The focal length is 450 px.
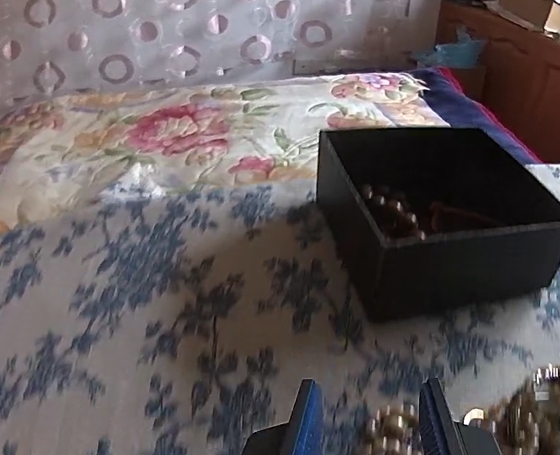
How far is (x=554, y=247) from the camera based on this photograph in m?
0.221

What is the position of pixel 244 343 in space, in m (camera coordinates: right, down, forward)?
(-0.020, 0.060, 0.226)

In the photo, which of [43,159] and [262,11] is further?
[262,11]

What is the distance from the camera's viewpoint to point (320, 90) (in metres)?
1.311

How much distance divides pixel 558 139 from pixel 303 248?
158.0 centimetres

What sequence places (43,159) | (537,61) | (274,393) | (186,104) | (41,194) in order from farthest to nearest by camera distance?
(537,61) > (186,104) > (43,159) > (41,194) > (274,393)

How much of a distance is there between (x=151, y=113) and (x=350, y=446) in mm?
1174

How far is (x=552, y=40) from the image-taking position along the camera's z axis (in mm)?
1366

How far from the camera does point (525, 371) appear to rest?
20.1 centimetres

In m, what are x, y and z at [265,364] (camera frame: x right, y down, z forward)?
(-0.009, 0.067, 0.215)

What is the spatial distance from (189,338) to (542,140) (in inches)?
67.74

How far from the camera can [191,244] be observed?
293mm

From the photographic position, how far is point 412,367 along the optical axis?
0.209m

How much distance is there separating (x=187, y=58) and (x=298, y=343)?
1964 mm

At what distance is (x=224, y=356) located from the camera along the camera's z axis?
0.720ft

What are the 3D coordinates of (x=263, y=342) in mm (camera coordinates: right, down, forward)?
(-9, 59, 226)

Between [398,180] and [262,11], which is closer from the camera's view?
[398,180]

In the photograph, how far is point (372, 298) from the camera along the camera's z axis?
0.730 feet

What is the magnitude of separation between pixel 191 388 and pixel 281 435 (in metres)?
0.123

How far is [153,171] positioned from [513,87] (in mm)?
1490

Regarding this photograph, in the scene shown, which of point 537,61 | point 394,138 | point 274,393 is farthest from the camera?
point 537,61

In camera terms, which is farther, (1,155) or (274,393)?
(1,155)

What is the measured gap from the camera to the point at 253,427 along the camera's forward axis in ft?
0.613
